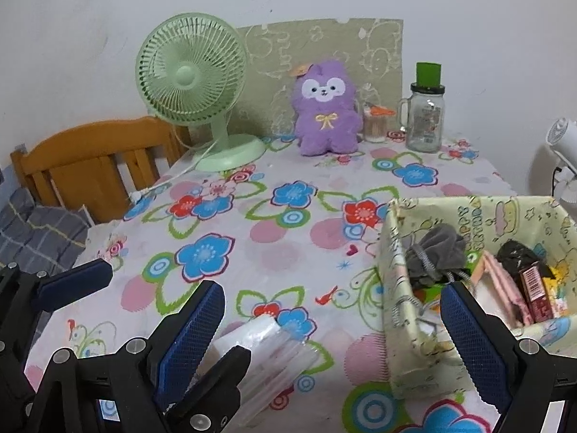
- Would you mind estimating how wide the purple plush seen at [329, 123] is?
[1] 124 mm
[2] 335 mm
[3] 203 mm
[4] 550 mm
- [1] 124 mm
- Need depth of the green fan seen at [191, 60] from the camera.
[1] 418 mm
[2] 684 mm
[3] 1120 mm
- [1] 418 mm
